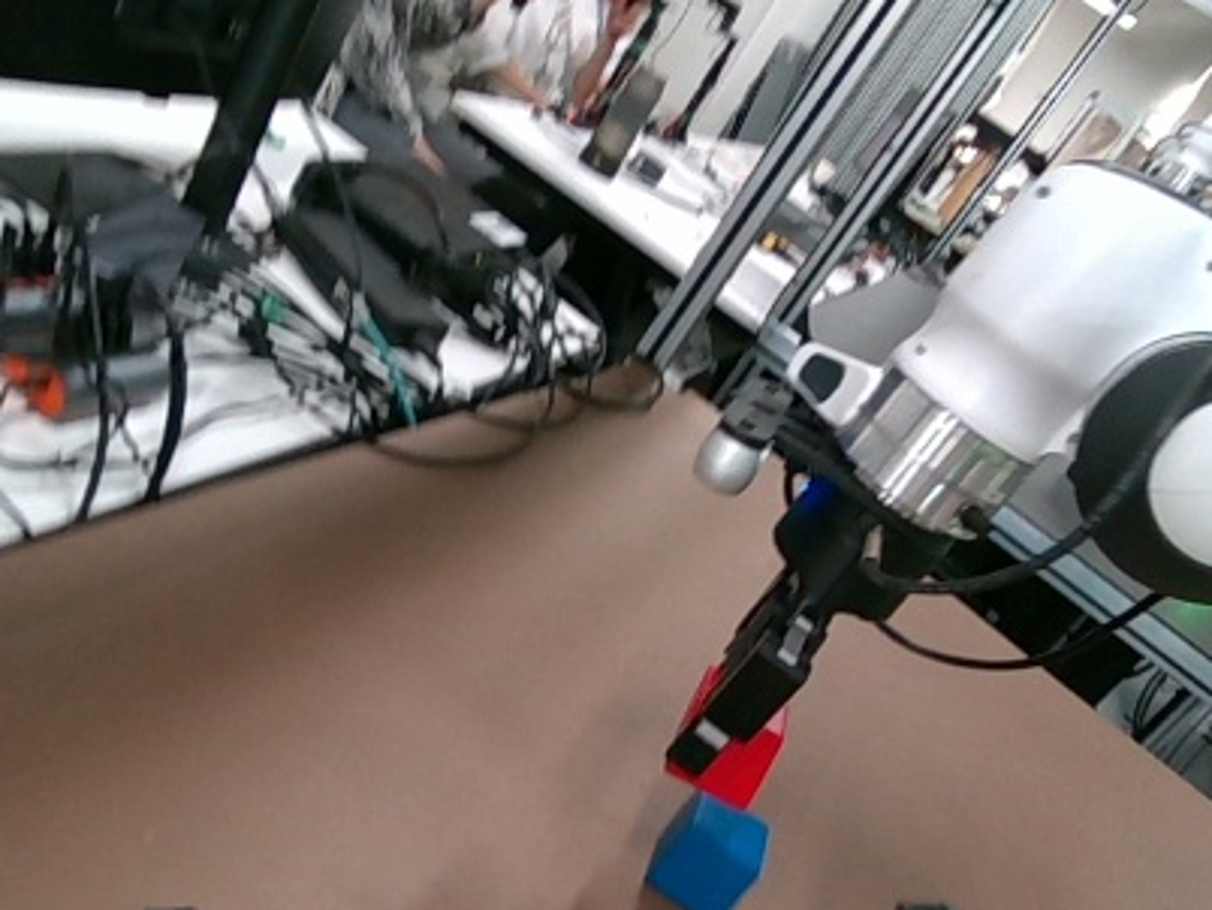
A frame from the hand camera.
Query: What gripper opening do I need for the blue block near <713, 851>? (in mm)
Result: About 56 millimetres.
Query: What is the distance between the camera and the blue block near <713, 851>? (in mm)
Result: About 629 millimetres.
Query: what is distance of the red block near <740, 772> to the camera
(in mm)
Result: About 635 millimetres.
